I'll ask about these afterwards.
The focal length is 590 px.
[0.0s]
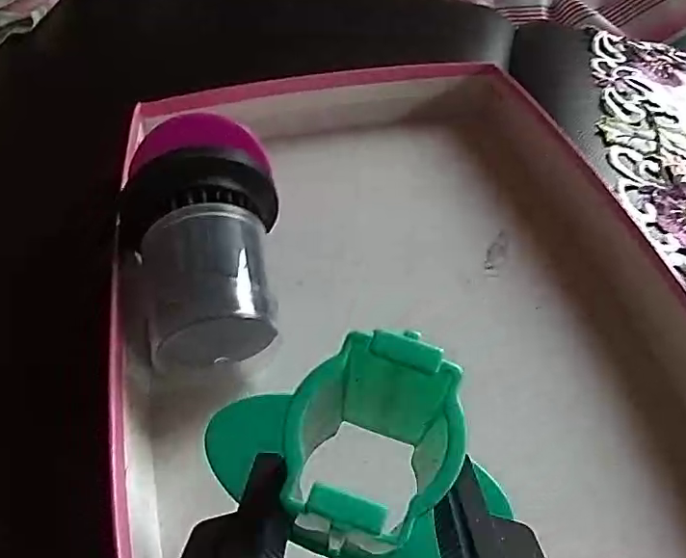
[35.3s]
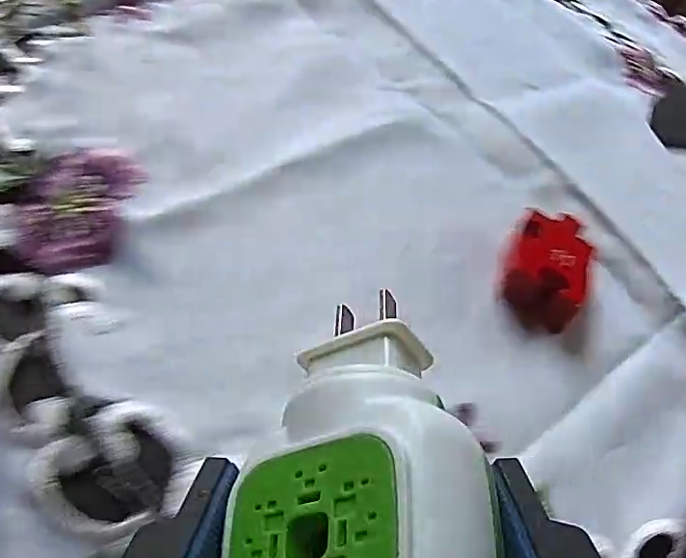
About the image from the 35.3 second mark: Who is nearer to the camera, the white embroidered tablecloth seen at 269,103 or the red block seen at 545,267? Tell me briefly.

The red block is the nearer one.

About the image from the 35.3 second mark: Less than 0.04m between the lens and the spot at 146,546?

Nope.

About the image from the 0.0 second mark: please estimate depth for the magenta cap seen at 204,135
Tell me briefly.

Maybe 0.208m.

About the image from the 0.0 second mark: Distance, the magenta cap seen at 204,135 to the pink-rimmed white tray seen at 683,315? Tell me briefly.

About 0.184m, straight-line.

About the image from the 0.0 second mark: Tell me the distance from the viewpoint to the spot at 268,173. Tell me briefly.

Depth: 0.213m.

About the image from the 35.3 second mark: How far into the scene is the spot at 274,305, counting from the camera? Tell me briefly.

Depth: 0.186m.

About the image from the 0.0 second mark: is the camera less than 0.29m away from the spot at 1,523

Yep.

